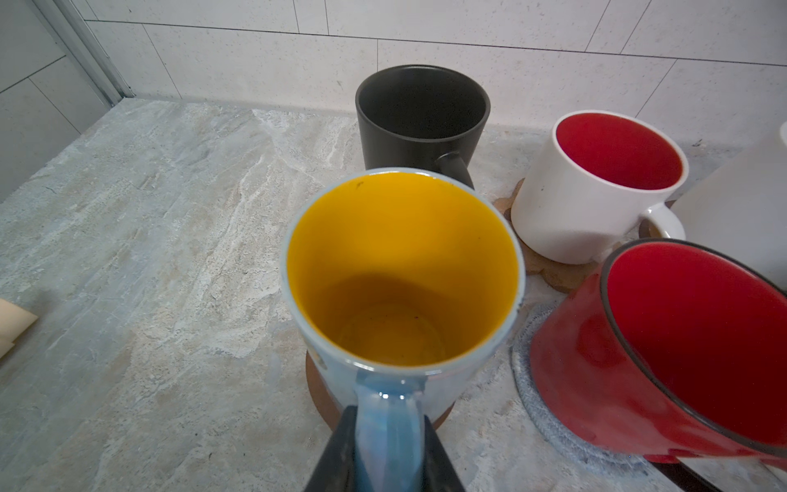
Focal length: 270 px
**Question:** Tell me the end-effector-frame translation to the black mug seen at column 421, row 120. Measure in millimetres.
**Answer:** Measured from the fingertips in the tool frame, the black mug seen at column 421, row 120 lies 37 mm to the right, 83 mm up and 189 mm forward.

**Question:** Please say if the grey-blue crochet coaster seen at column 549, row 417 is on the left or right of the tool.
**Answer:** Right, I think.

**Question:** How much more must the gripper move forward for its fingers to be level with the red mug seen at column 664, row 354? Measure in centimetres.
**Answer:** It's 7.0 cm.

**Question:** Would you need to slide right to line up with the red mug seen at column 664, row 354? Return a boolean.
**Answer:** true

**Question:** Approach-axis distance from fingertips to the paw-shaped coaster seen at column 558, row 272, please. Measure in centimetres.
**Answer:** Approx. 14.2 cm.

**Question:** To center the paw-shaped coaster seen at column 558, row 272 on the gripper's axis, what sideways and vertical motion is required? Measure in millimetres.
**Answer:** Aligning the claw with the paw-shaped coaster seen at column 558, row 272 in the tool frame takes 154 mm to the right and 25 mm down.

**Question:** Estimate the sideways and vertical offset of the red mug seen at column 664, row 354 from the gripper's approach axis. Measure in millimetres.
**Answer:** The in-plane displacement from the gripper axis to the red mug seen at column 664, row 354 amounts to 185 mm to the right and 42 mm down.

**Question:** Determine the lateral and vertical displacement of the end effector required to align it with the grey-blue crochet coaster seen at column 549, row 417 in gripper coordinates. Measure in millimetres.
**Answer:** It's 112 mm to the right and 78 mm down.

